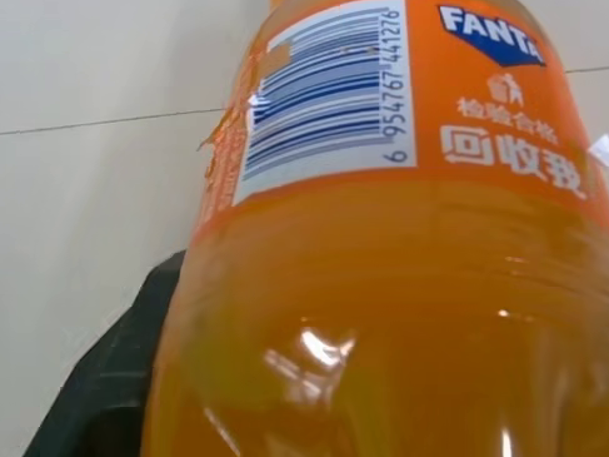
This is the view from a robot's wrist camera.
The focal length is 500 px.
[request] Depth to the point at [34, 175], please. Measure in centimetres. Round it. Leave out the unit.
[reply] 13
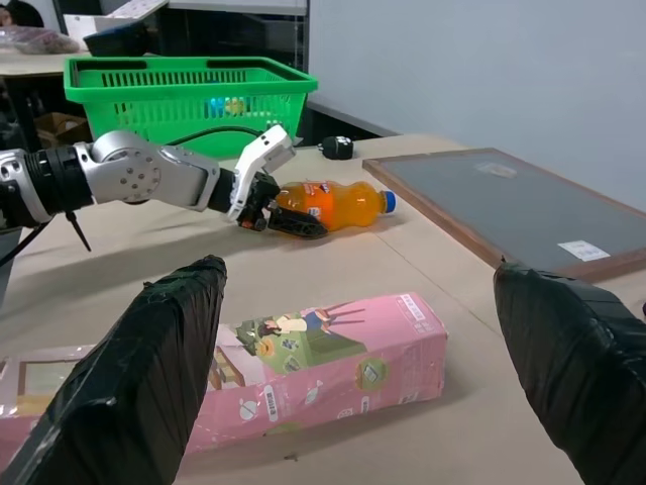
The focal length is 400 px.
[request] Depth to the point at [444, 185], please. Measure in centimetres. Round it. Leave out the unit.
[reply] 56
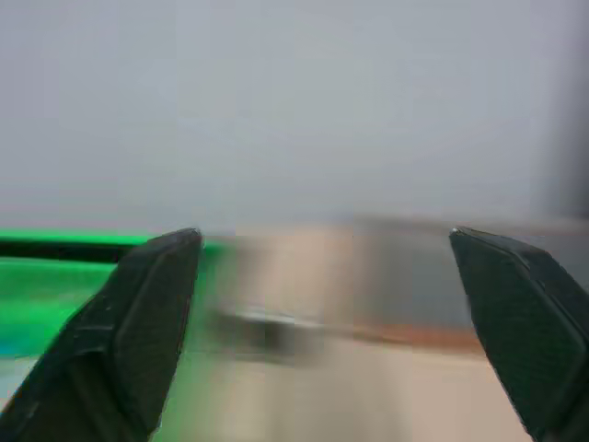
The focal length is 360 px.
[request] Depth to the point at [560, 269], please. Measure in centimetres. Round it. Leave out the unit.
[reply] 7
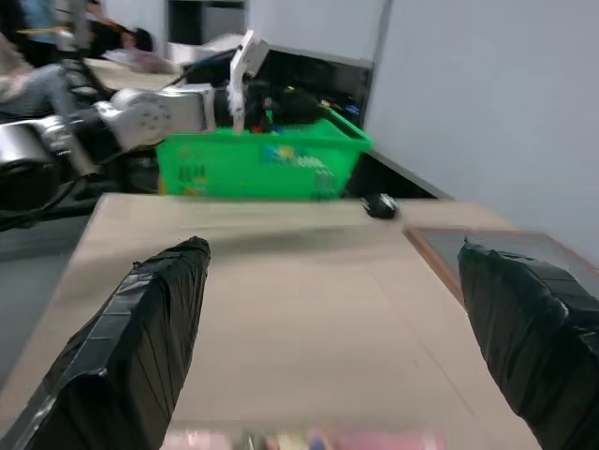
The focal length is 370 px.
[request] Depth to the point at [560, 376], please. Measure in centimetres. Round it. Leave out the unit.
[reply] 6
